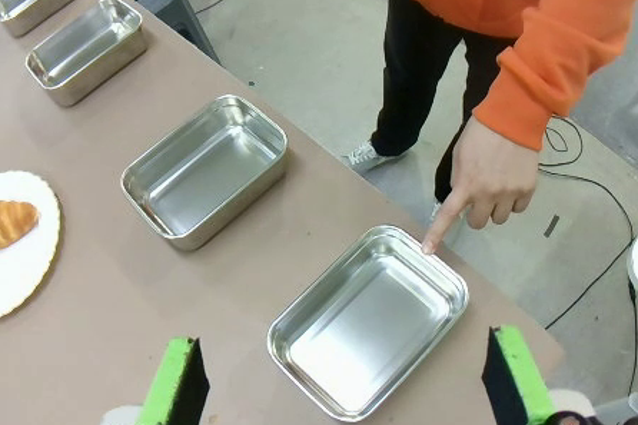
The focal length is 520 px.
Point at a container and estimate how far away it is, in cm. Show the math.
Location: (368, 329)
Endpoints: (302, 388), (434, 256)
Apparent size = sqrt((434 - 302)**2 + (388 - 256)**2) = 187 px
Real size ~ 18.8 cm
Distance = focal length * real size / apparent size = 520 * 18.8 / 187 = 52.3 cm
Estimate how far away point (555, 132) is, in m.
1.722
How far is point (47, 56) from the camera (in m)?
0.733
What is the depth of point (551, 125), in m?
1.740
